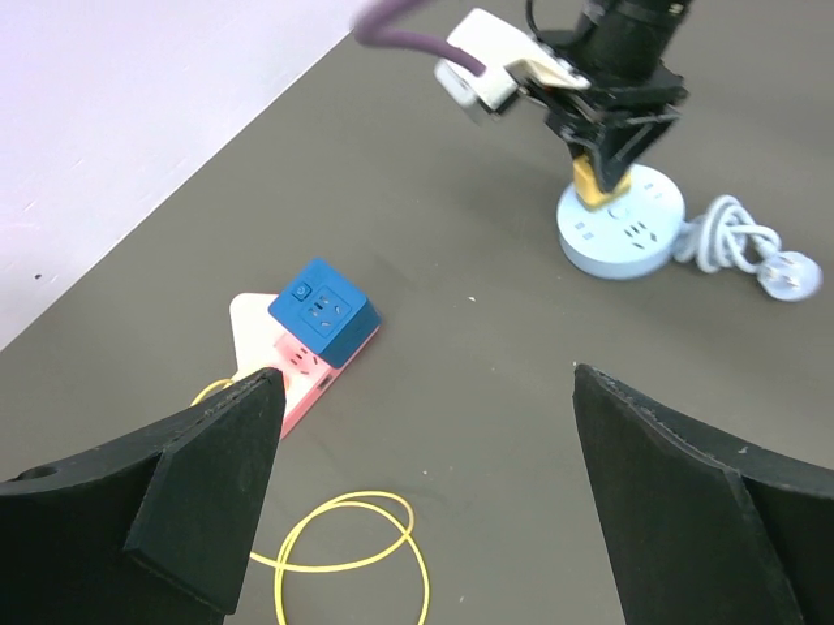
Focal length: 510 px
To reach the yellow plug at (589, 192), the pink power strip would have to move horizontally in the image, toward the right.
Horizontally in the image, the blue cube plug at (319, 306) is, relative to the yellow plug at (589, 192), to the left.
In image terms, the vertical direction the blue cube plug at (319, 306) must move to reach the yellow plug at (589, 192) is up.
Vertical direction in the photo, the pink power strip to the yellow plug at (589, 192): up.
